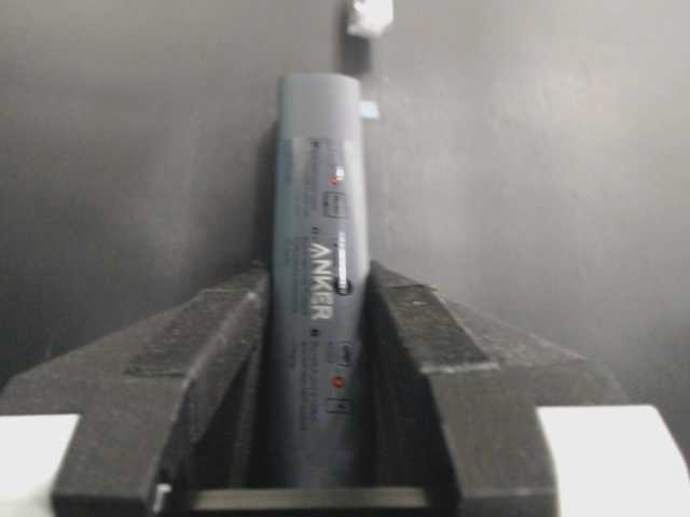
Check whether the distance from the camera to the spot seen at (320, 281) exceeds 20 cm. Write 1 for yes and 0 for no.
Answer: 0
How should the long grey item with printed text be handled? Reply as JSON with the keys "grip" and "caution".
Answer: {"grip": "hold it by its two long sides with light, even pressure", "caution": "avoid squeezing hard enough to dent or crush it"}
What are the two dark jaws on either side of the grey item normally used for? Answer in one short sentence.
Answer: They are used to grasp and hold objects.
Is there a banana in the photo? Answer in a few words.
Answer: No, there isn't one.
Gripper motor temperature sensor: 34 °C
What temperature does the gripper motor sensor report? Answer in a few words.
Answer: 34 °C
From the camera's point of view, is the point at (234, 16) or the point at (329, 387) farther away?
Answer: point at (234, 16)
